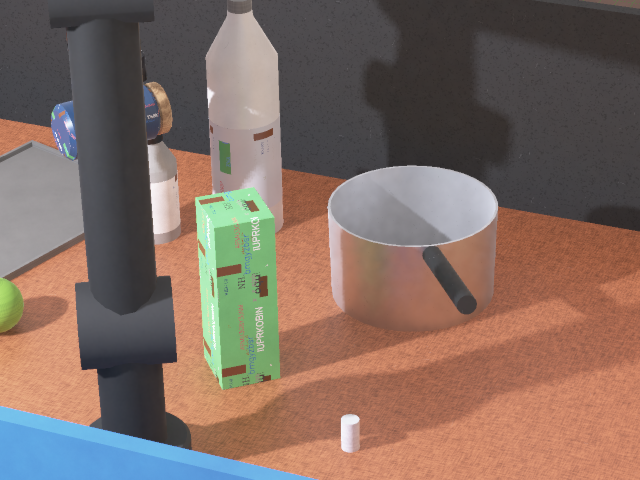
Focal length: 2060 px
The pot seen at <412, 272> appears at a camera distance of 2.35 m.
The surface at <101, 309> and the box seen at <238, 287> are 0.23 m apart.
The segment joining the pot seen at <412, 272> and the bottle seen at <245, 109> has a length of 0.31 m.
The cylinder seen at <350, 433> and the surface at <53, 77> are 1.02 m apart.
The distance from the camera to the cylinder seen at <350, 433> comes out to 2.18 m.
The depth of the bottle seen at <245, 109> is 2.50 m.
